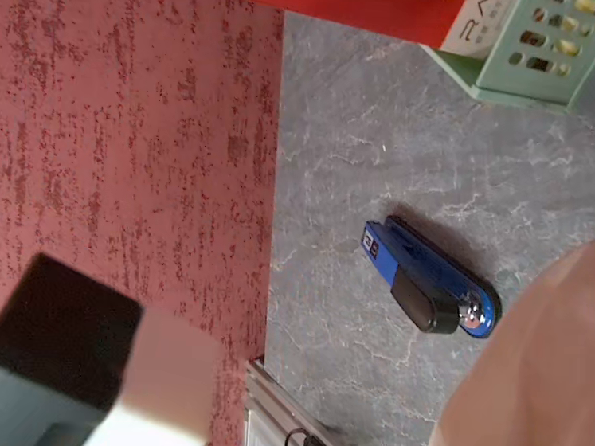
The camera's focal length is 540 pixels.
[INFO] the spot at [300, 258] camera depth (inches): 27.5
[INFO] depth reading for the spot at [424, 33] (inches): 12.1
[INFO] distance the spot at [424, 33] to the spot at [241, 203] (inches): 20.8
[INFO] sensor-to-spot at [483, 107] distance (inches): 16.3
